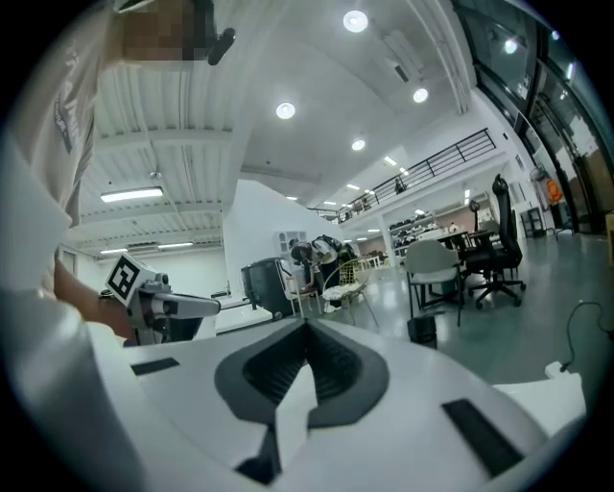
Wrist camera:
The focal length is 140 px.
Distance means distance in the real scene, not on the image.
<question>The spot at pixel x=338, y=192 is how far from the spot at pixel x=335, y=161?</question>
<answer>8.1 ft.</answer>
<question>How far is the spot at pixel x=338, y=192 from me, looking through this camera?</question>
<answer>27.8 ft.</answer>
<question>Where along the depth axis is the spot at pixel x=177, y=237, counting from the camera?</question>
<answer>12.3 ft.</answer>
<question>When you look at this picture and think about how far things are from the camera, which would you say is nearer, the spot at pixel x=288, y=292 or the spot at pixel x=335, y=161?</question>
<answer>The spot at pixel x=288, y=292.</answer>
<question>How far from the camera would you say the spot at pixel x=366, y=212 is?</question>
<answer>19.1 ft.</answer>
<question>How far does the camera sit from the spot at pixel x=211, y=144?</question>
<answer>4.6 ft.</answer>
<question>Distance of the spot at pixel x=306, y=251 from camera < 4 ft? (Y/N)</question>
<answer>N.</answer>
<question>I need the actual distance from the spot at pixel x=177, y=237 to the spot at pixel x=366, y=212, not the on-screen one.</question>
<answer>23.1 ft.</answer>
